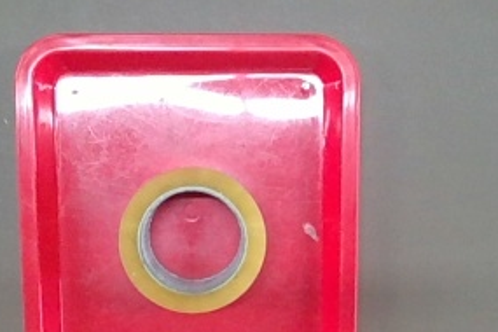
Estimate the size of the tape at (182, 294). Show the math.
Actual span ≈ 11.0 cm
Edge pixels: (119, 239), (266, 239)
Span in the image = 266 - 119 = 147 px
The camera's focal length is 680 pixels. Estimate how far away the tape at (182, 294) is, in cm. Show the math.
Depth = focal length * actual span / span in the image = 680 * 11.0 / 147 = 50.9 cm
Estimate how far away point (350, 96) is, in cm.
52.2
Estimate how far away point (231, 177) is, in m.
0.505
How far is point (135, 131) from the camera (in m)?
0.547
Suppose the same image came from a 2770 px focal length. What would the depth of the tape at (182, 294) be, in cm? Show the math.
Depth = focal length * actual span / span in the image = 2770 * 11.0 / 147 = 207.3 cm
